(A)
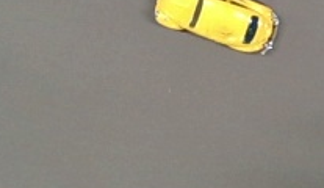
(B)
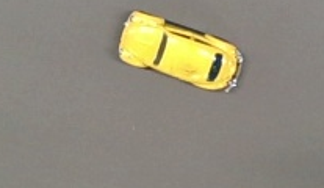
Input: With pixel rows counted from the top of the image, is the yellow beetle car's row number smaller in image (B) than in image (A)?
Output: no
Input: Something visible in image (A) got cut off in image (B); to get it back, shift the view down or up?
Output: down
